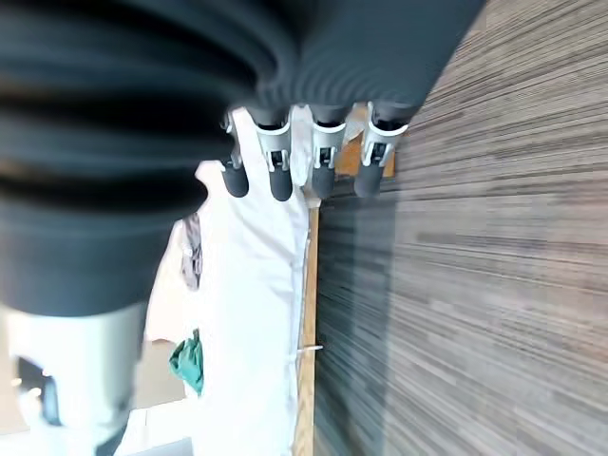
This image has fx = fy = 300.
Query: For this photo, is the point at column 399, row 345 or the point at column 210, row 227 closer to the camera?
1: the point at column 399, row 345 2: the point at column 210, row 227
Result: 2
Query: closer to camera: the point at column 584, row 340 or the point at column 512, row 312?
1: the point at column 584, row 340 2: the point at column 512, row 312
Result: 1
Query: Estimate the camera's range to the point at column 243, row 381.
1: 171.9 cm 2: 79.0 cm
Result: 2
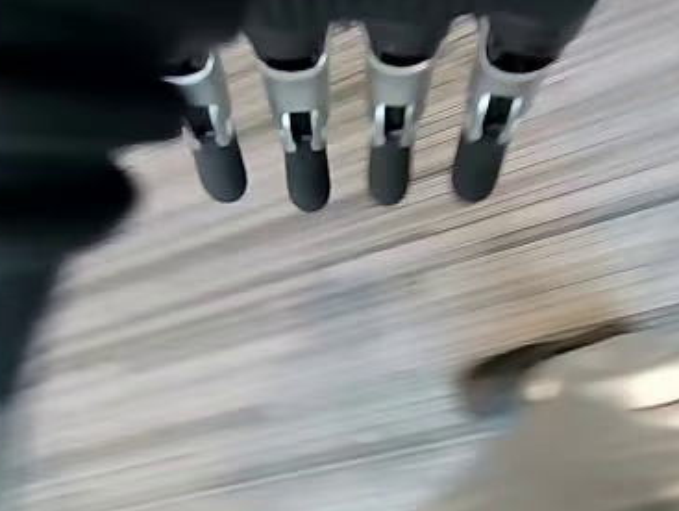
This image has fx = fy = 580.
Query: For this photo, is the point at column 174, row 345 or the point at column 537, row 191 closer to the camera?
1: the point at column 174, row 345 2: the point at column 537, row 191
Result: 2
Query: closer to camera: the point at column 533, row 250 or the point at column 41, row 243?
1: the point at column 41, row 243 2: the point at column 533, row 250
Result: 1
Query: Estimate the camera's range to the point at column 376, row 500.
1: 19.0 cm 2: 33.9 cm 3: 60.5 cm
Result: 3
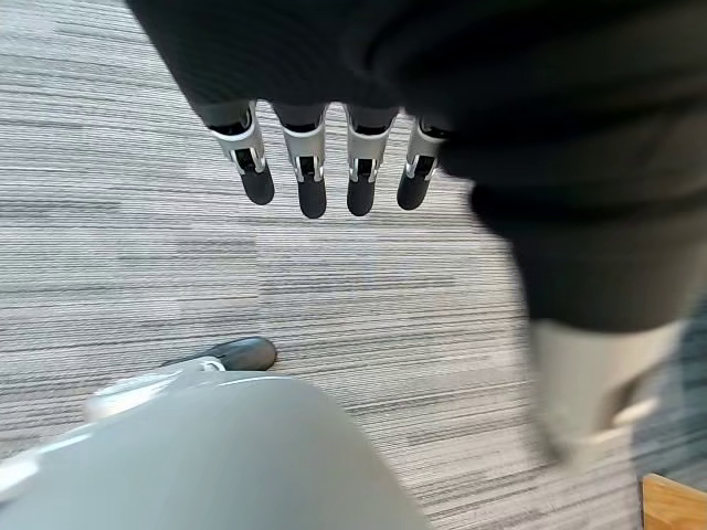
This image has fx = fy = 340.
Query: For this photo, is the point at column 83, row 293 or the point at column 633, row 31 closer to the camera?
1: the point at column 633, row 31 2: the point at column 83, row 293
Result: 1
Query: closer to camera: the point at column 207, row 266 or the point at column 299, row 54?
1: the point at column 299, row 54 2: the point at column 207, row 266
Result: 1
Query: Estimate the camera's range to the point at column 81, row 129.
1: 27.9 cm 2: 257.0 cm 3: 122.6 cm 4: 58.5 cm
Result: 4
